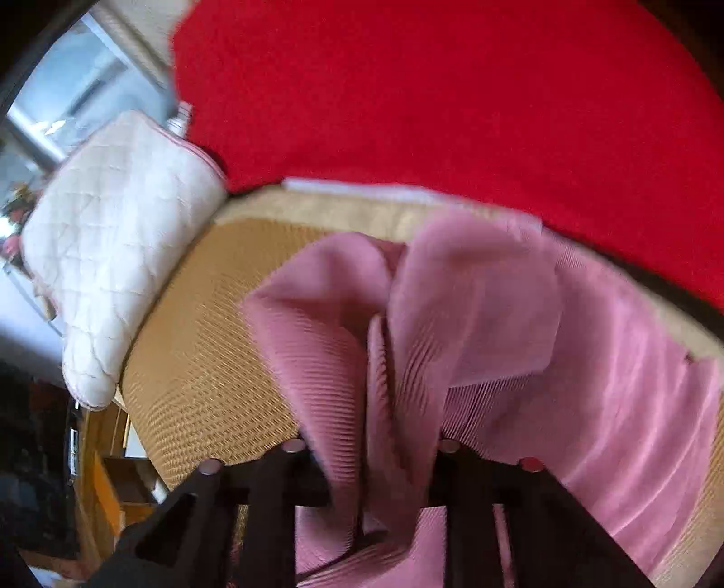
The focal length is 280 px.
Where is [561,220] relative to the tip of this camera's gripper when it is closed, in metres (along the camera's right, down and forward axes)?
(0.178, -0.126, 0.069)

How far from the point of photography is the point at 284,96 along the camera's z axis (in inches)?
11.35

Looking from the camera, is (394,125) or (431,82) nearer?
(431,82)

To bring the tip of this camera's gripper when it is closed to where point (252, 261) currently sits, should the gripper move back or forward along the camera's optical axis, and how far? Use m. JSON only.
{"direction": "forward", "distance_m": 0.157}

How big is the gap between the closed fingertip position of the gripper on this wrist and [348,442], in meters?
0.050

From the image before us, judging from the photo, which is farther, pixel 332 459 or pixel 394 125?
pixel 394 125

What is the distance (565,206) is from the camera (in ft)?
0.623

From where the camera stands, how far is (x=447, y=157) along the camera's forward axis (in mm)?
241

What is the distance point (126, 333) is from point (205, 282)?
8.10 inches

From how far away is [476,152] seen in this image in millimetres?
220

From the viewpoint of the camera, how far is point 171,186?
1.185ft

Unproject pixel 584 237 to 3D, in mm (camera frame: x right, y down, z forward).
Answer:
(200, -74, 190)

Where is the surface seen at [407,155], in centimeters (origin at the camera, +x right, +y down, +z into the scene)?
(4.5, -17.8, 26.7)

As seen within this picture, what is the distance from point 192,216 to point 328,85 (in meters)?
0.317

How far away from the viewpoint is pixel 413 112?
0.231m

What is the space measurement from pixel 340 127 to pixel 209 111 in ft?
1.138

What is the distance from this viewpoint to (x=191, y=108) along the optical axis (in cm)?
42.4

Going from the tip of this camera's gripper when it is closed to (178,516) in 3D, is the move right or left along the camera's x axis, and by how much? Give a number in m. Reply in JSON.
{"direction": "left", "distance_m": 0.054}

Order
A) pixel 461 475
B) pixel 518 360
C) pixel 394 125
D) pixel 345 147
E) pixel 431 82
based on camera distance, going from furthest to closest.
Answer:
pixel 345 147 → pixel 394 125 → pixel 431 82 → pixel 518 360 → pixel 461 475

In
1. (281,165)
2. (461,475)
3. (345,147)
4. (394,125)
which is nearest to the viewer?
(461,475)

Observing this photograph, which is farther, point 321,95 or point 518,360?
point 321,95

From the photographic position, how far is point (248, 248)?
29.7cm

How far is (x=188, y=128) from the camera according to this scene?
451 millimetres

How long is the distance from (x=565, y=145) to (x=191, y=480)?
0.318 metres

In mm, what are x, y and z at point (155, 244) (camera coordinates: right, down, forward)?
(-365, -126, 368)

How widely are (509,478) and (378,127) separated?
0.331 metres
